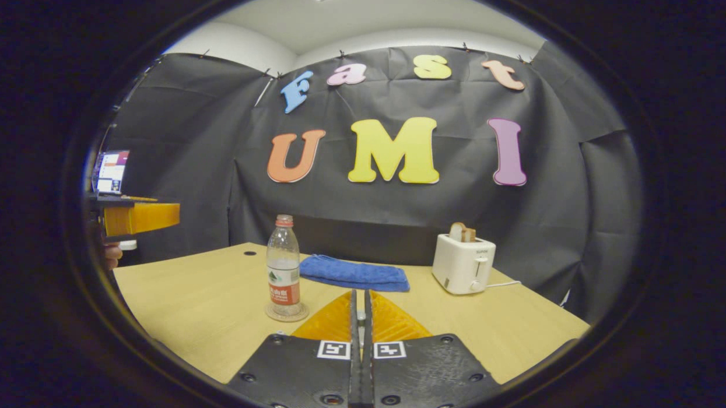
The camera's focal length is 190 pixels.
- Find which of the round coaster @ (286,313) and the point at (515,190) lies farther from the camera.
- The point at (515,190)
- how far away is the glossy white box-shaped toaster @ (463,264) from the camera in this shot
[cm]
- Approximately 43.8 cm
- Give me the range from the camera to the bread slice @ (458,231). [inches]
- Approximately 22.0 in
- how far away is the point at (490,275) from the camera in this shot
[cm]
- Approximately 56.0 cm
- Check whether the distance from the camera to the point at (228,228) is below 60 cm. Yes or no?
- No
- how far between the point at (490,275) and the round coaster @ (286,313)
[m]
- Approximately 0.692 m
